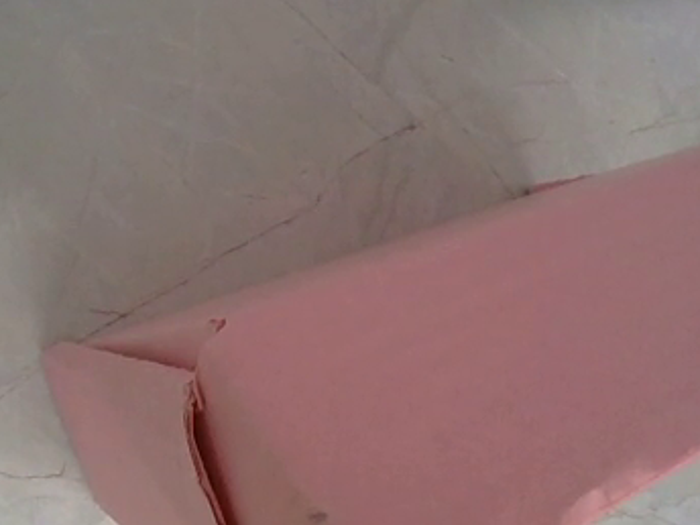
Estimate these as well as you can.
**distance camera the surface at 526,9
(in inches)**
9.8

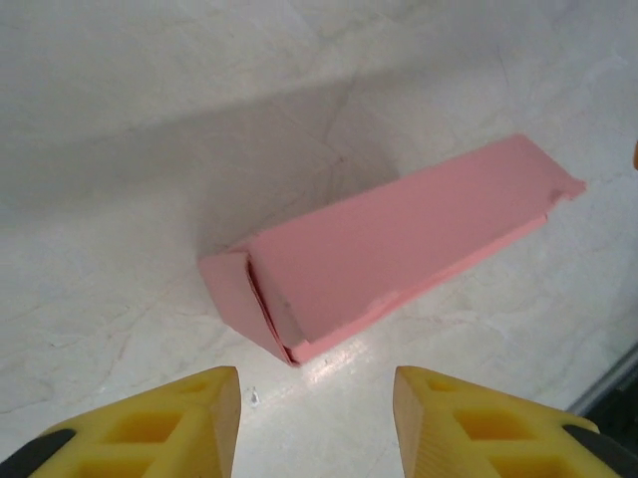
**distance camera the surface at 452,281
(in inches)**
11.8

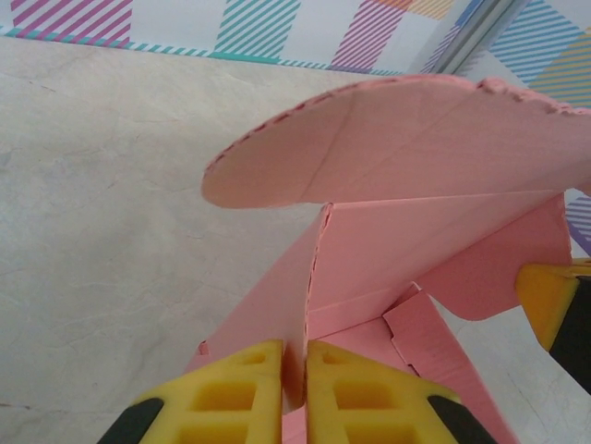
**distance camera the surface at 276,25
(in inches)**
15.7

